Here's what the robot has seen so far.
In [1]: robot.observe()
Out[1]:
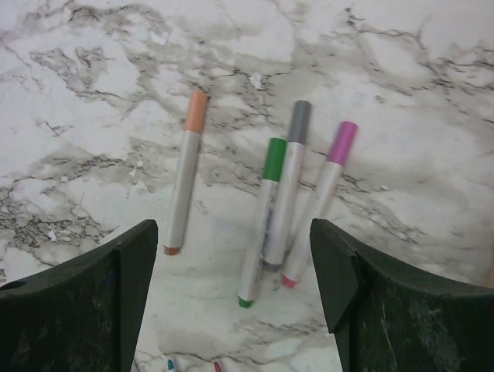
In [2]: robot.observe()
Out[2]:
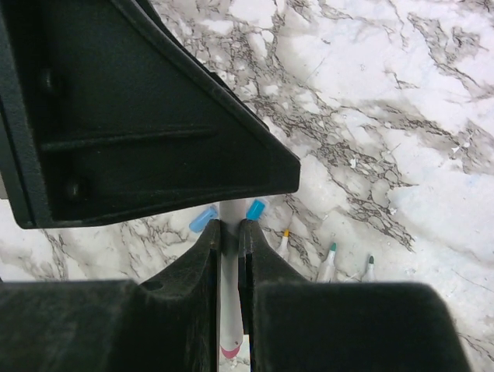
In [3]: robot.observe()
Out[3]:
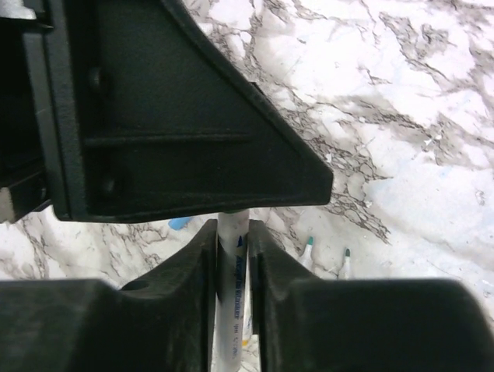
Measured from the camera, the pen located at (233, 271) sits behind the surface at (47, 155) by 4.4 cm.
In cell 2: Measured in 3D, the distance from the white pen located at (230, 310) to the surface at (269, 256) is 7.5 cm.
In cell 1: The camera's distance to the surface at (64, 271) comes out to 8.6 cm.
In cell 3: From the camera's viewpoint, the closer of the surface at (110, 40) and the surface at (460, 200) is the surface at (110, 40).
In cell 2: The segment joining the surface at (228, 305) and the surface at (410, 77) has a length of 26.1 cm.
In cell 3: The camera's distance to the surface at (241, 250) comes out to 12.1 cm.
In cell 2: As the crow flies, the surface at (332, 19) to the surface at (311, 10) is 2.5 cm.
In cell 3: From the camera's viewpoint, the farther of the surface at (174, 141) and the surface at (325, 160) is the surface at (325, 160).
